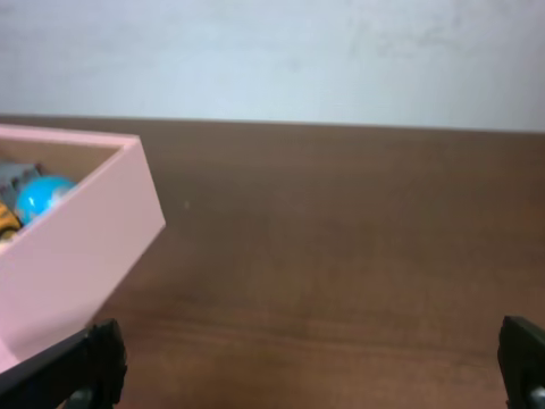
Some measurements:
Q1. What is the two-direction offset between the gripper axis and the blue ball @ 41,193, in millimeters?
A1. 242 millimeters to the left; 61 millimeters down

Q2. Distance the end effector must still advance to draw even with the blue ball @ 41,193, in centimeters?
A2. 23.6 centimeters

